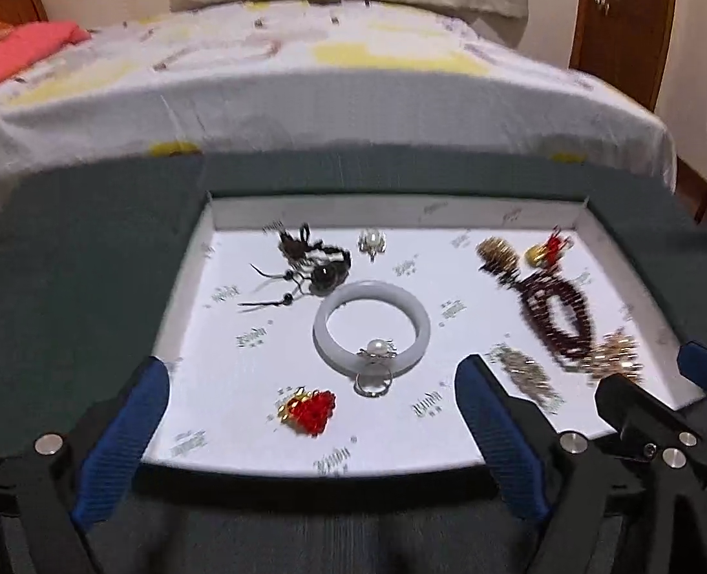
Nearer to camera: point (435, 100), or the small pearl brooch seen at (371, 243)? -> the small pearl brooch seen at (371, 243)
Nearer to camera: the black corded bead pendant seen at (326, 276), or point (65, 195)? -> the black corded bead pendant seen at (326, 276)
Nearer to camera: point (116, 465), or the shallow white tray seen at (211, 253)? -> point (116, 465)
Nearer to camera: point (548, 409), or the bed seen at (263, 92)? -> point (548, 409)
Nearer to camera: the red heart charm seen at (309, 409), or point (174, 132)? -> the red heart charm seen at (309, 409)
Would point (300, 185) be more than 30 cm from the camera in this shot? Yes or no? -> yes
